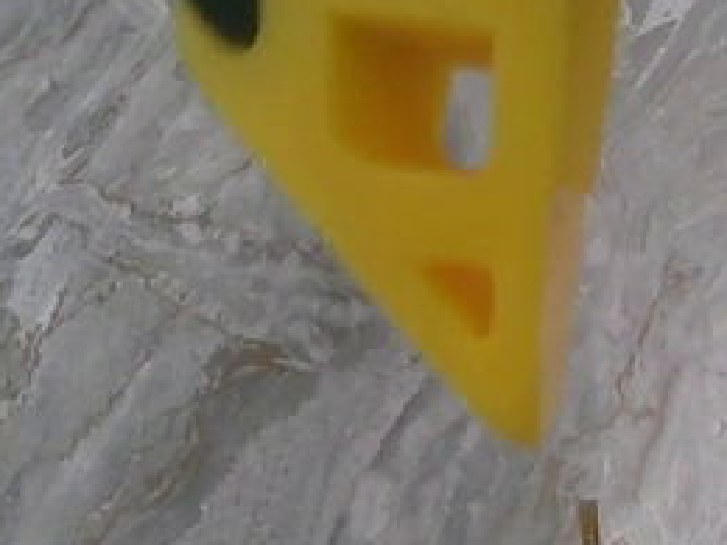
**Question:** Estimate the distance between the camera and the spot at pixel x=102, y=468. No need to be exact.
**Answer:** I'd estimate 423 mm.

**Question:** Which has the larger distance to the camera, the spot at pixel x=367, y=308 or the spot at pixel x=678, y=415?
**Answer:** The spot at pixel x=367, y=308, it's more distant.

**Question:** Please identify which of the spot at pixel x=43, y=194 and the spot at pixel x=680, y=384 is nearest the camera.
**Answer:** The spot at pixel x=680, y=384, by the look of it.

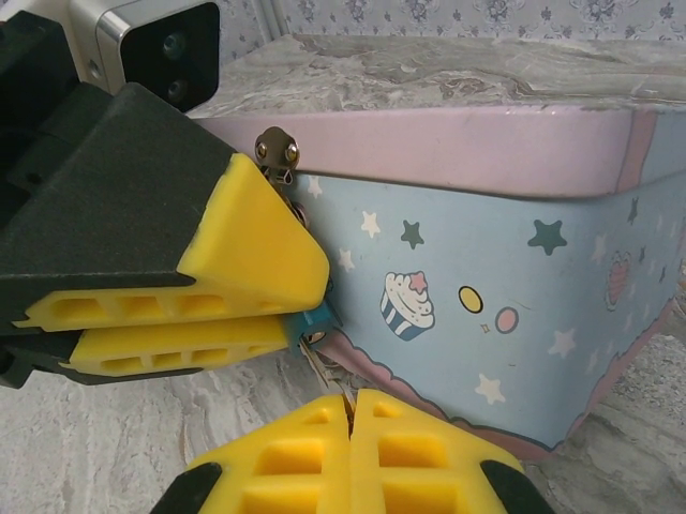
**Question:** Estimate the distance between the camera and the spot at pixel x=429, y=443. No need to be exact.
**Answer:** I'd estimate 71 mm.

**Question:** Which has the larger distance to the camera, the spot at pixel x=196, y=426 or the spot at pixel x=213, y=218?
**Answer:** The spot at pixel x=196, y=426, it's more distant.

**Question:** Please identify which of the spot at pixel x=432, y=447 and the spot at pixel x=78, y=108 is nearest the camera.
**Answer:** The spot at pixel x=432, y=447, by the look of it.

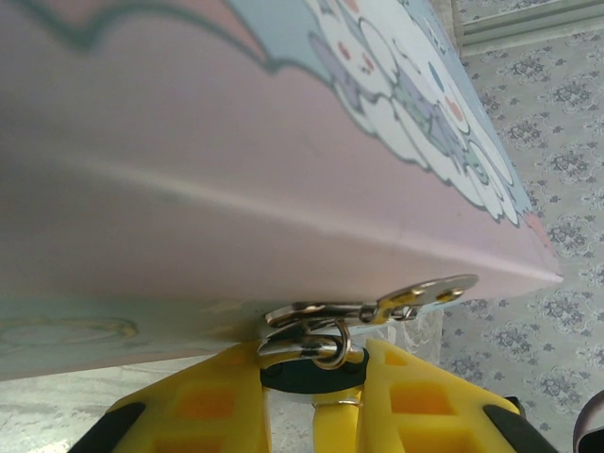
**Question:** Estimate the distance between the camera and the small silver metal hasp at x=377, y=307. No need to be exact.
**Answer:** I'd estimate 78 mm.

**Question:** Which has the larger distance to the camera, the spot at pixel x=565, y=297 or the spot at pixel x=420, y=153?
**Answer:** The spot at pixel x=565, y=297, it's more distant.

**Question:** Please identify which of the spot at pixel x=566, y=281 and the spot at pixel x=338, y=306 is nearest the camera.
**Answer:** The spot at pixel x=338, y=306, by the look of it.

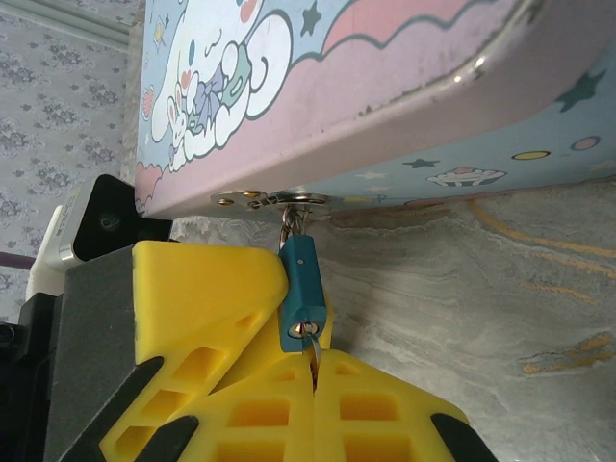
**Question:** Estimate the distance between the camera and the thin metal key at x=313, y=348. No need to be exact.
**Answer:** I'd estimate 95 mm.

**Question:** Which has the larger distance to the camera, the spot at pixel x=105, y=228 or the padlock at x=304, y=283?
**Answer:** The spot at pixel x=105, y=228, it's more distant.

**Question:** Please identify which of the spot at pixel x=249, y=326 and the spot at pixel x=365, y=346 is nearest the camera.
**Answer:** The spot at pixel x=249, y=326, by the look of it.

